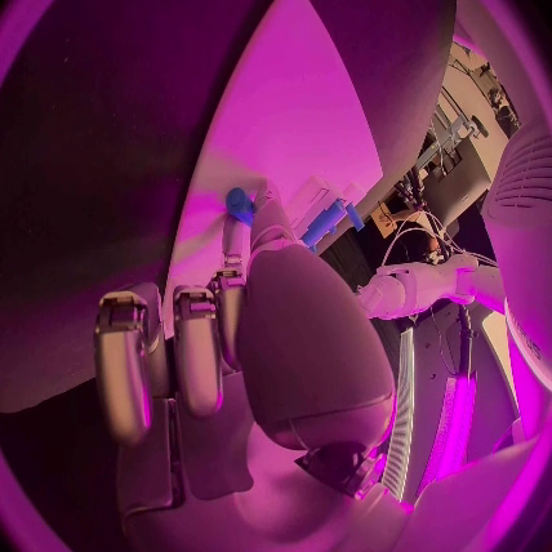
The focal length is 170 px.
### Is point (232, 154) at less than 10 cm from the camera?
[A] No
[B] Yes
B

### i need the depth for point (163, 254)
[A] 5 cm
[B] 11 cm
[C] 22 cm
B

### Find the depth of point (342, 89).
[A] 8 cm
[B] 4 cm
A

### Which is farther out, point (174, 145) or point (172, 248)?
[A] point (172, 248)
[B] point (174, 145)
A

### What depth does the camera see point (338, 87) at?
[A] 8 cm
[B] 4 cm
A

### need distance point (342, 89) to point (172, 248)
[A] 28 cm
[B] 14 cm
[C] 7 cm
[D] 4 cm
B

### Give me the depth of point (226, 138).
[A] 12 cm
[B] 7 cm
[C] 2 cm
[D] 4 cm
B

